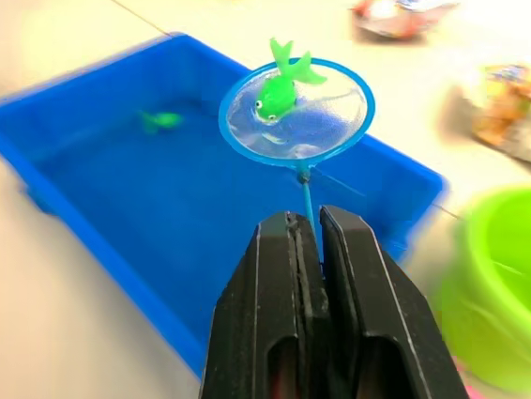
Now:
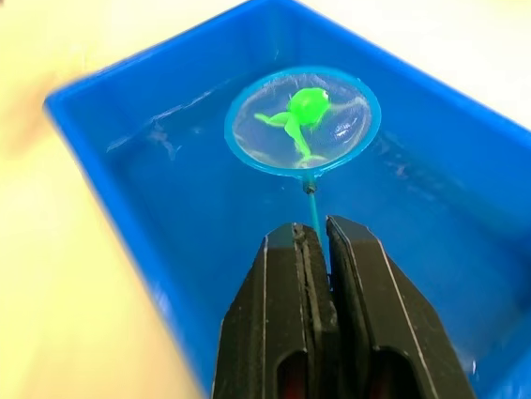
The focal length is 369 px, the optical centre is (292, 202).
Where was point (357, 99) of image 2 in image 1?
moved
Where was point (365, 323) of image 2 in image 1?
on the gripper
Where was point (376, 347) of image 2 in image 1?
on the gripper
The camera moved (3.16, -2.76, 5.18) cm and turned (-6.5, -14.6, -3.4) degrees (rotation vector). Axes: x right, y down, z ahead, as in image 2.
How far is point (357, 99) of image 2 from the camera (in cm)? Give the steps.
In image 1: it moved, so can't triangulate
Depth ≈ 17.9 cm
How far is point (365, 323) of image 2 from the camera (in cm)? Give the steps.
In image 1: it moves with the camera, so can't triangulate
Depth ≈ 5.9 cm
